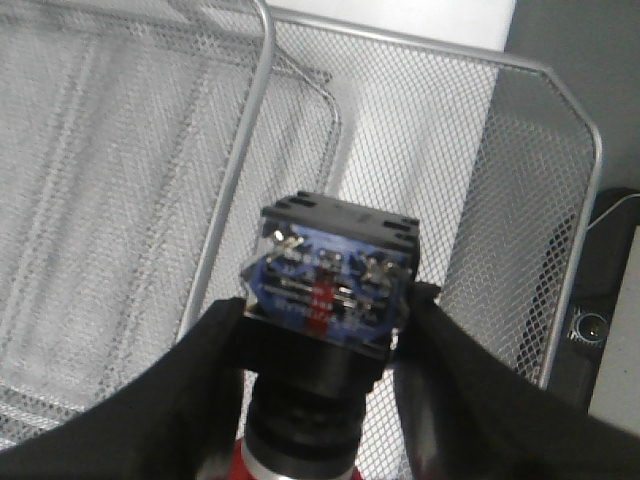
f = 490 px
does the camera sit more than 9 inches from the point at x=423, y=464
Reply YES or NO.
NO
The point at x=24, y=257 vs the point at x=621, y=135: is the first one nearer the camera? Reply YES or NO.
YES
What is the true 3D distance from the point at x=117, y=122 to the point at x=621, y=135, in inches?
40.3
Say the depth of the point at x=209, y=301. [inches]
14.0
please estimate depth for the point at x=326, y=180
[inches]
14.0
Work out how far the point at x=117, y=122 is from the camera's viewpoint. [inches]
14.4
